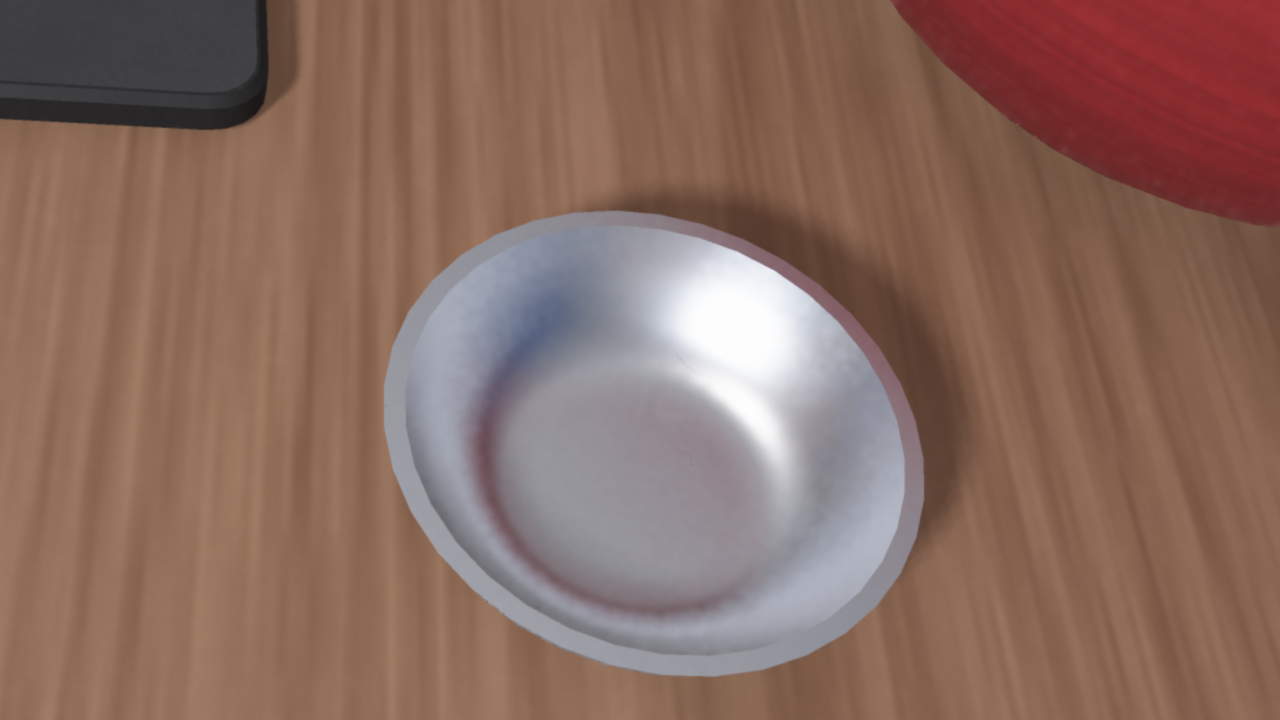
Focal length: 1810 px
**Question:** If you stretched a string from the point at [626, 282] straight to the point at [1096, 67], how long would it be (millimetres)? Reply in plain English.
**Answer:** Straight-line distance, the point at [626, 282] to the point at [1096, 67]: 78 millimetres.

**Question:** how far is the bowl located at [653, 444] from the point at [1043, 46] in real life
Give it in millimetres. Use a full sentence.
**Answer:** As the crow flies, the point at [1043, 46] to the bowl located at [653, 444] is 85 millimetres.

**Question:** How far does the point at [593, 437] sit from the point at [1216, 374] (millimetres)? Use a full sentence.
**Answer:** Taking depth into account, the point at [1216, 374] and the point at [593, 437] are 118 millimetres apart.

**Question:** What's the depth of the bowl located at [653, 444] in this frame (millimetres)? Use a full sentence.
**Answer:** Looking through the camera, the bowl located at [653, 444] is about 277 millimetres away.

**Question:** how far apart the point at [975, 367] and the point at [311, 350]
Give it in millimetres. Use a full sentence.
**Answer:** The vector from the point at [975, 367] to the point at [311, 350] has a length of 111 millimetres.

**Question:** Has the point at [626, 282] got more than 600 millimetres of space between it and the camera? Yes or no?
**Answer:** No.

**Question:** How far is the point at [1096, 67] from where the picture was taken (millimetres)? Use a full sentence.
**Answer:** The picture puts the point at [1096, 67] at a depth of 273 millimetres.

